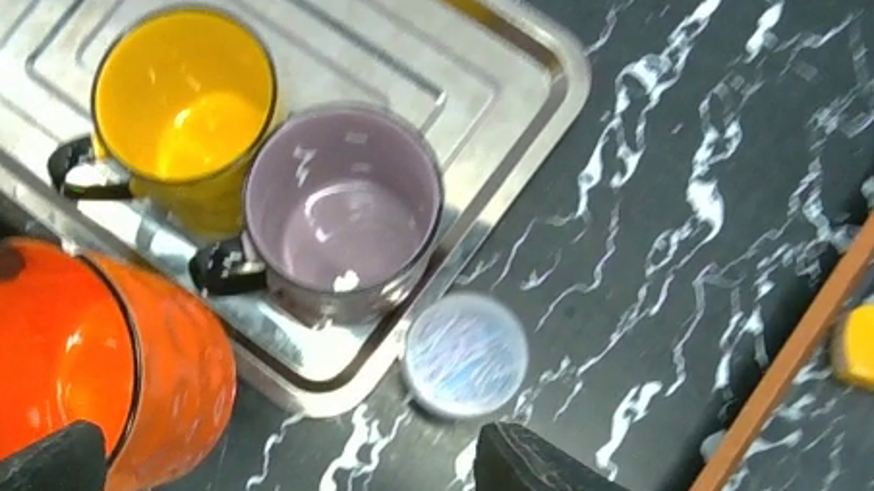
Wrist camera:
If a robot used the red-orange cup at (89, 337)'s position as its estimate of where the purple cup at (343, 192) is, which way would that estimate be off in the image, left or right?
Left

From the camera's spot, on which side of the yellow cup at (184, 86) should I tell someone to look for the purple cup at (343, 192), left or right?
Right

If the gripper slid straight sideways into the red-orange cup at (89, 337), which side of the red-orange cup at (89, 337), as the camera sees it, would take the hit, left or right?
Right

Printing this photo line by line beginning at the top, would the red-orange cup at (89, 337) start printing earlier than the yellow cup at (184, 86)?
No

